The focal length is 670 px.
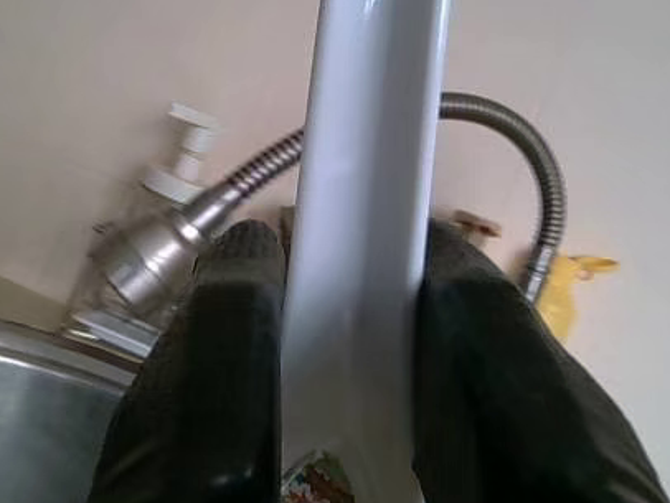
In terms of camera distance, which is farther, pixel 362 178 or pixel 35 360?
pixel 35 360

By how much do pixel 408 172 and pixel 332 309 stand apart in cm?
2.0

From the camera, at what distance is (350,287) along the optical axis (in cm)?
8.6

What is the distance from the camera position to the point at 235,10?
50.0 cm

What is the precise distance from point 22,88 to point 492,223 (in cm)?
37.7

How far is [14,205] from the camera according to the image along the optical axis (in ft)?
1.670

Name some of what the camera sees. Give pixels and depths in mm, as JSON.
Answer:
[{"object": "white spoon", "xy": [368, 141], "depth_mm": 88}]

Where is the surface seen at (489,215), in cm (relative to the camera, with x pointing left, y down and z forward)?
(-11.5, -2.8, 51.4)

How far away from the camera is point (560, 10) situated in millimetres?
512

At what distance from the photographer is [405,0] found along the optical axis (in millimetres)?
90

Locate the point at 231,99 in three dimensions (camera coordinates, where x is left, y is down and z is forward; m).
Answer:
(0.079, -0.117, 0.502)

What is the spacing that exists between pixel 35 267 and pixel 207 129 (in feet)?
0.575

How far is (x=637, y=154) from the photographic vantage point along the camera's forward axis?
1.715 feet

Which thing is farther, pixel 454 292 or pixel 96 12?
pixel 96 12

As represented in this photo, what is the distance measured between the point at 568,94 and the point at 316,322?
19.04 inches

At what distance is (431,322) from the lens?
0.080 metres

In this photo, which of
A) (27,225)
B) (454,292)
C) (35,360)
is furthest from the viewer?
(27,225)

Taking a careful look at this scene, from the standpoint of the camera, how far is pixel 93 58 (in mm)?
499
